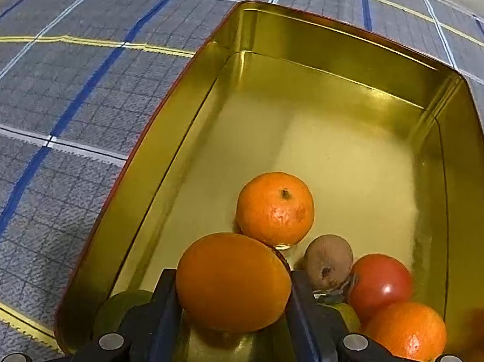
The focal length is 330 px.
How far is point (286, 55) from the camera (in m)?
0.234
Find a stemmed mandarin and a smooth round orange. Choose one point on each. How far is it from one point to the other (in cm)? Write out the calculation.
Stemmed mandarin: pixel (275, 209), depth ≈ 14.6 cm
Smooth round orange: pixel (234, 289), depth ≈ 9.4 cm
Difference in the image plane ≈ 2.8 cm
Depth difference = 14.6 - 9.4 = 5.2 cm
Straight-line distance = sqrt(difference in the image plane^2 + depth difference^2) = sqrt(2.8^2 + 5.2^2) = 5.9 cm
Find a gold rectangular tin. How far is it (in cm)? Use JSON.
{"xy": [468, 173], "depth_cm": 16.5}
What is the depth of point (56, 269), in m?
0.153
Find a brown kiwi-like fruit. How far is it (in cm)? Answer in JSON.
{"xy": [328, 259], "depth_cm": 14.2}
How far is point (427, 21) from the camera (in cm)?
32.6
